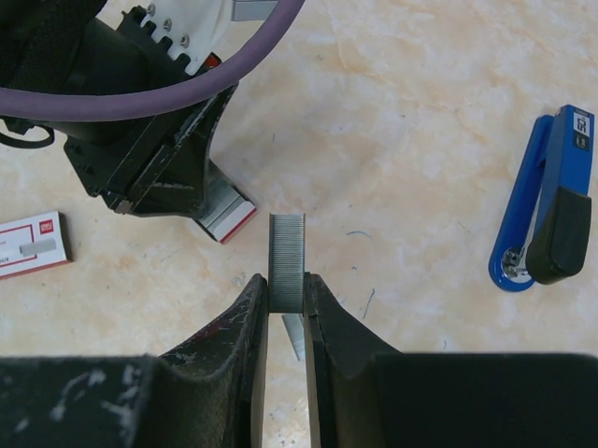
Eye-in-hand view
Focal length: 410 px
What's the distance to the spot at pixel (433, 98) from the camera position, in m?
0.346 metres.
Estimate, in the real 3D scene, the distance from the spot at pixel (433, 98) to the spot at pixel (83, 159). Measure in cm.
27.4 centimetres.
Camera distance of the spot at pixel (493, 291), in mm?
319 millimetres.
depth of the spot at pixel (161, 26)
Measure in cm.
20.7 centimetres.
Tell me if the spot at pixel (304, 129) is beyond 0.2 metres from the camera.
Yes.
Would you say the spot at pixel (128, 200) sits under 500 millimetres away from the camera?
Yes.
